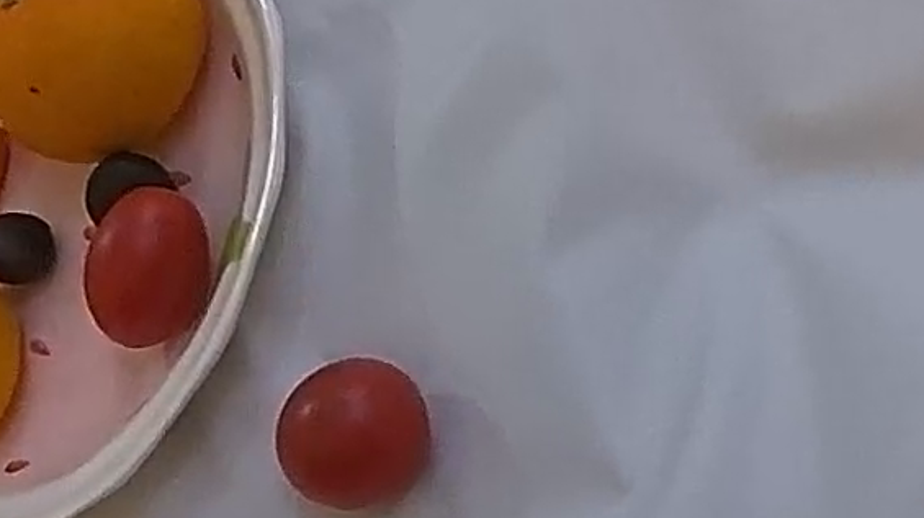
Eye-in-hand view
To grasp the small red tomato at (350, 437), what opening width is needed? The real-world width of the small red tomato at (350, 437) is close to 1.3 inches.
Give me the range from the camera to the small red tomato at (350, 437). The depth of the small red tomato at (350, 437) is 7.9 inches.
